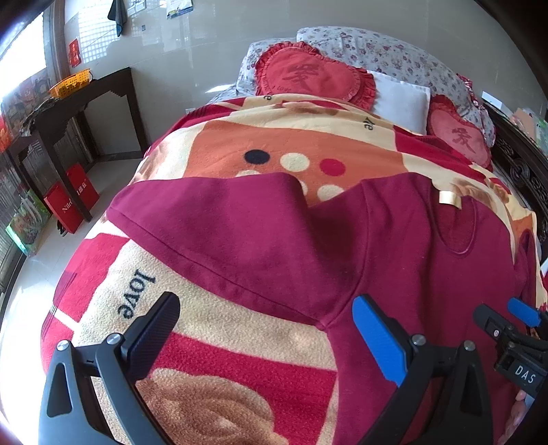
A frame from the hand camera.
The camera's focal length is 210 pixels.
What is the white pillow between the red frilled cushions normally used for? It is used to support the head while resting or sleeping.
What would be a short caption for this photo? Robot grippers above clothing on a bed
Depth of the sweatshirt at pixel (428, 274) from the viewer? Use m. about 0.175 m
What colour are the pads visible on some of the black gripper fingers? Blue
